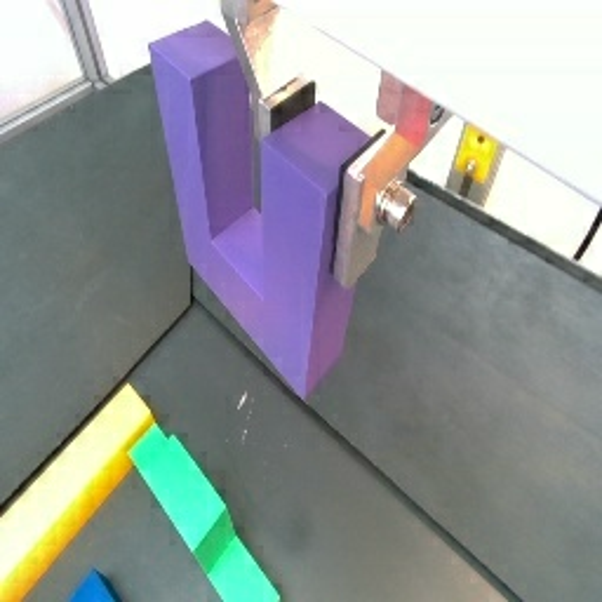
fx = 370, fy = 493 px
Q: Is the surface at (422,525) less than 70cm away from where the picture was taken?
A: Yes.
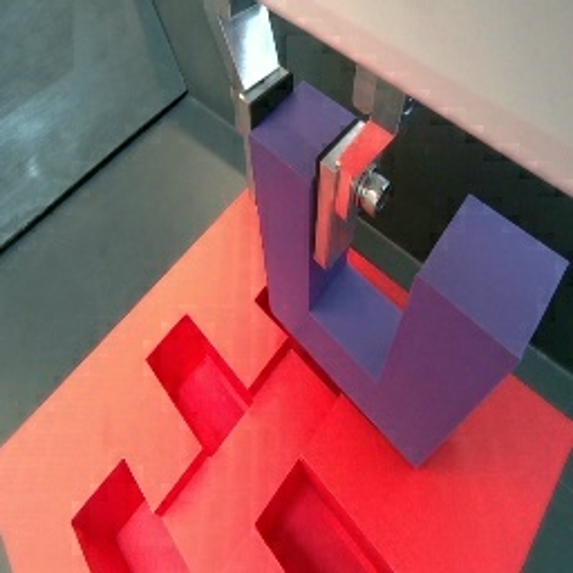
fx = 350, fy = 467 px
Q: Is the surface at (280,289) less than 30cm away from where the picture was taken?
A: Yes.
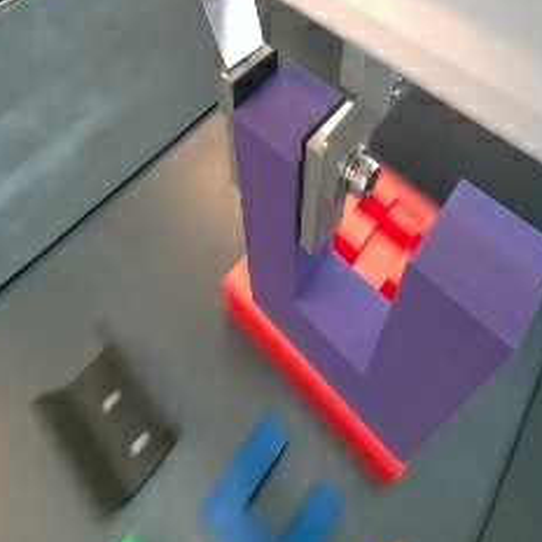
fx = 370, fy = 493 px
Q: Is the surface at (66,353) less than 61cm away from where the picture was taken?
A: Yes.
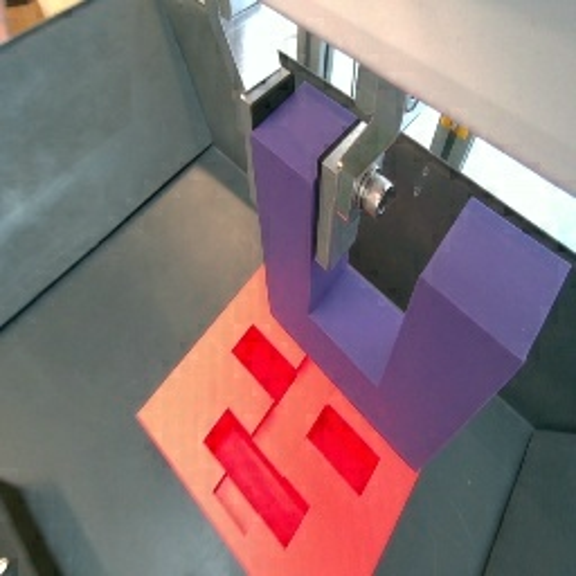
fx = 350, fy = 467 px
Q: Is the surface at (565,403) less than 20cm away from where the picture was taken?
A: No.
